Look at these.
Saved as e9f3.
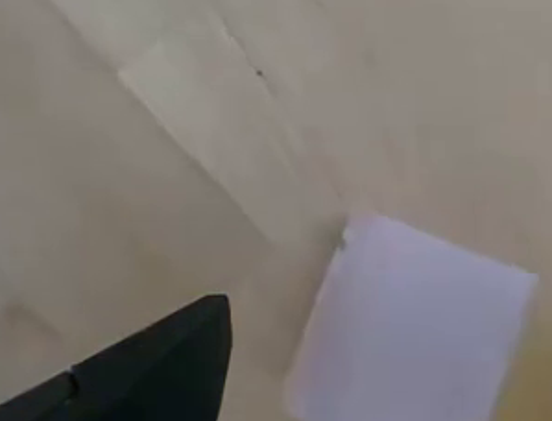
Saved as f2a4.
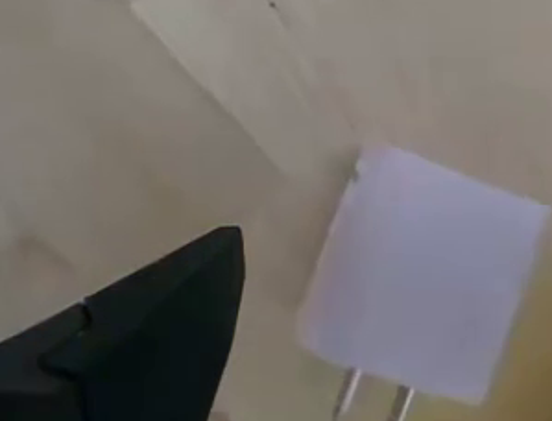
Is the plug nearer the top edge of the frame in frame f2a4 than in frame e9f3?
yes
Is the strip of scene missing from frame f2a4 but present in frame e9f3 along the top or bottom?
top
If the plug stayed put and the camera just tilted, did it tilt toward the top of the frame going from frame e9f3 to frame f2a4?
no
